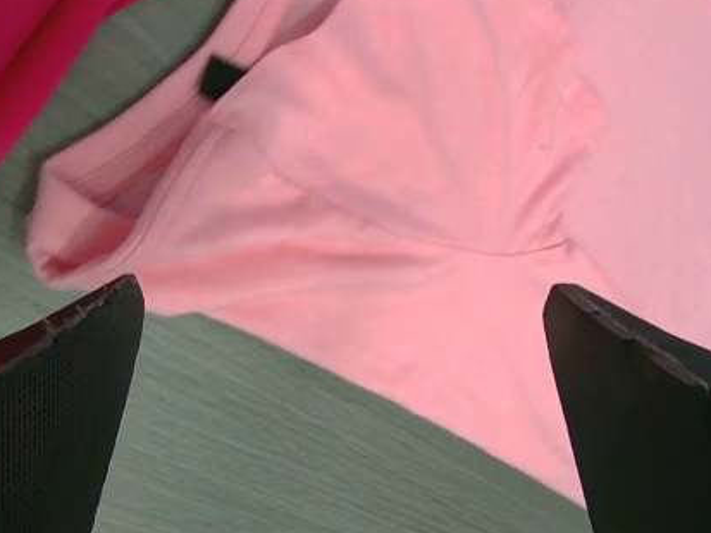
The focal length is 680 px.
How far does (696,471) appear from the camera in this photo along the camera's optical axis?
0.088 meters

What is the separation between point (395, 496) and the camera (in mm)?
359

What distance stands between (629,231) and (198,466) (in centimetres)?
28.6

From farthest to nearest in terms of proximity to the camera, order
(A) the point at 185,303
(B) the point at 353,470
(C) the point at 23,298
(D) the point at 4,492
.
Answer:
(B) the point at 353,470
(A) the point at 185,303
(C) the point at 23,298
(D) the point at 4,492

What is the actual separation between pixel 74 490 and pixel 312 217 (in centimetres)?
17.7

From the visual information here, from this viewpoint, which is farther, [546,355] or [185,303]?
[546,355]

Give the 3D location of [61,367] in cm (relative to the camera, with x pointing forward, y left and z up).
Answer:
(10.8, 4.6, -1.6)

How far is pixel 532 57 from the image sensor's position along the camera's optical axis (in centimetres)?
33.3

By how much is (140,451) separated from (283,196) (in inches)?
4.50

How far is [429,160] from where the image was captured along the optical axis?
0.311 meters

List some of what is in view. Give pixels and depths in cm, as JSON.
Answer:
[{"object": "pink t-shirt", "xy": [536, 140], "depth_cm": 34.8}]

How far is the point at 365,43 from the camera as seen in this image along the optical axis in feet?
0.880

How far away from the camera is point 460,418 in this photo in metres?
0.371

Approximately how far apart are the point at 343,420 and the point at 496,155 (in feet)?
0.491

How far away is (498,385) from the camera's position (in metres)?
0.381

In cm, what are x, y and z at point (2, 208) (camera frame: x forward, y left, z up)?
(22.1, 11.5, 1.9)

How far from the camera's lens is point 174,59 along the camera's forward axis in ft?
0.781

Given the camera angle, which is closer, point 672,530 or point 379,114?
point 672,530
